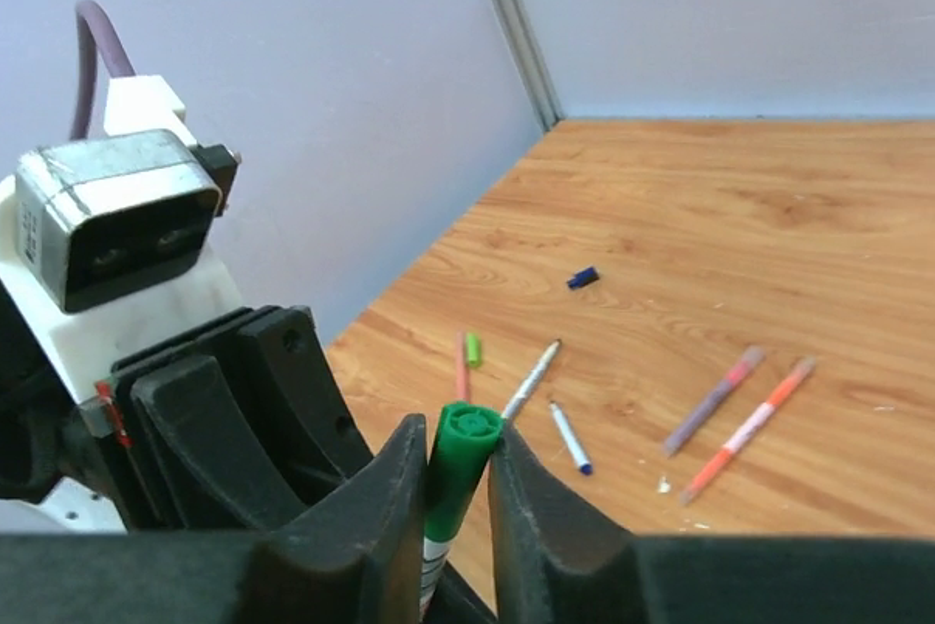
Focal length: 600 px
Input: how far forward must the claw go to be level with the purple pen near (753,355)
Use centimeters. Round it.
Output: Around 23 cm forward.
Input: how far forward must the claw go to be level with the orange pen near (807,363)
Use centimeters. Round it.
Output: Around 21 cm forward.
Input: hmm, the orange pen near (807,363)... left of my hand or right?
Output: I'm going with right.
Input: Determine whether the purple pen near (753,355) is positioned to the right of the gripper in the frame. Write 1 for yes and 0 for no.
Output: 1
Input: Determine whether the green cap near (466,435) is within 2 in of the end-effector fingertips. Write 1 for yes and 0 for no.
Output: 1
